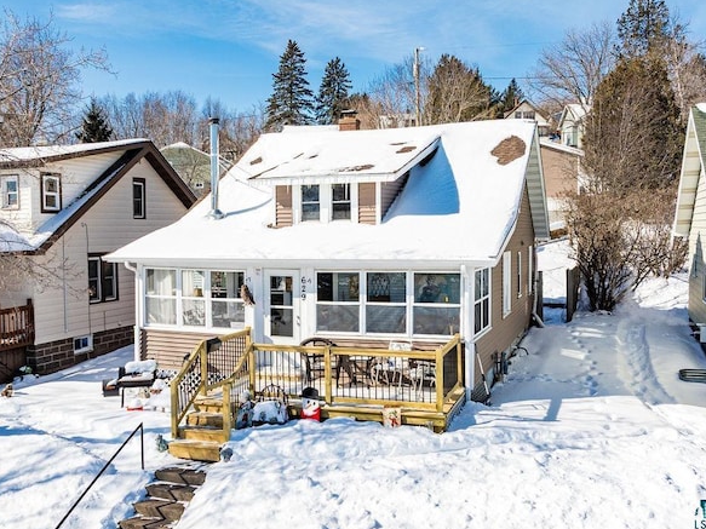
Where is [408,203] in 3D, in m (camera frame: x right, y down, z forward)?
(1.31, -1.42, 14.51)

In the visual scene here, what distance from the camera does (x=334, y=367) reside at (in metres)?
12.2

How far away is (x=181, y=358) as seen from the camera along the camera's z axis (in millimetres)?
14040

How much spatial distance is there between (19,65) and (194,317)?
20.7ft

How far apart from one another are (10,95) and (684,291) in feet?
70.6

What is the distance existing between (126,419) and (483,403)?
6.90m

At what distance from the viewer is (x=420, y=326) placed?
1223 cm

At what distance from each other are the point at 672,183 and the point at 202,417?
1112 inches

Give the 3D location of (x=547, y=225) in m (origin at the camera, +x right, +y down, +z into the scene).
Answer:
(6.48, -1.29, 20.61)

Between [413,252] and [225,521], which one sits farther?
[413,252]

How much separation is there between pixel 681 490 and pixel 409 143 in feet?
35.1

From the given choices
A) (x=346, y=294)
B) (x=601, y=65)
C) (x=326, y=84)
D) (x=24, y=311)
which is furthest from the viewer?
(x=326, y=84)

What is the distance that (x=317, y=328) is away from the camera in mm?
12936

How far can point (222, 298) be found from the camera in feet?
45.4

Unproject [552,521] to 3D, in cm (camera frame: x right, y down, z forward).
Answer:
(230, 295, 712)

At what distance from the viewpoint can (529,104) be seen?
55.7m

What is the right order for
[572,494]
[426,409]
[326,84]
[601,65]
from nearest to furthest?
1. [572,494]
2. [426,409]
3. [601,65]
4. [326,84]

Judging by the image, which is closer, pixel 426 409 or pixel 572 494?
pixel 572 494

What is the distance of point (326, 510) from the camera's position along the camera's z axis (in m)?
7.49

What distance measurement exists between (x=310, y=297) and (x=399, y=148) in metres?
4.94

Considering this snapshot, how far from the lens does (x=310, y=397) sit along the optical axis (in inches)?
429

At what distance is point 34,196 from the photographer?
53.8 ft

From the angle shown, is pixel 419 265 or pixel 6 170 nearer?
pixel 419 265
